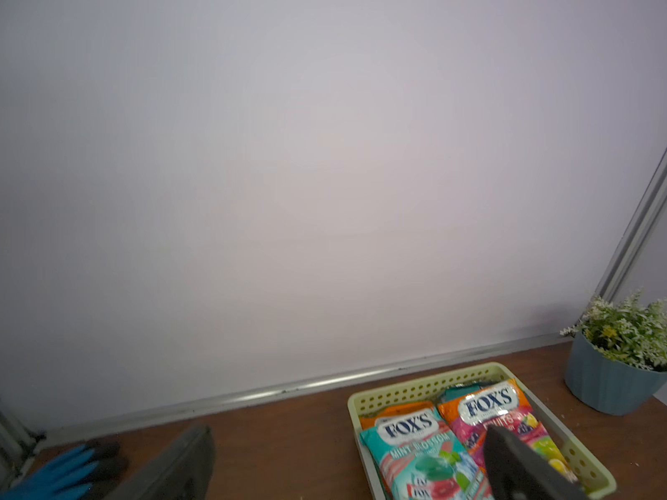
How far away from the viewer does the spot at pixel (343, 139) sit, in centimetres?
About 40.1 centimetres
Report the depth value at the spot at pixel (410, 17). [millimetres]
About 359 millimetres
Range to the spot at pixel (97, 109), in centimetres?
About 33.5 centimetres
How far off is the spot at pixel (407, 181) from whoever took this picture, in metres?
About 0.450 metres
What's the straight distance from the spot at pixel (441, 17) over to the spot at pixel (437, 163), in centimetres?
About 17.1 centimetres
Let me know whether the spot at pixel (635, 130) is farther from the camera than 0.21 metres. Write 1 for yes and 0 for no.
1
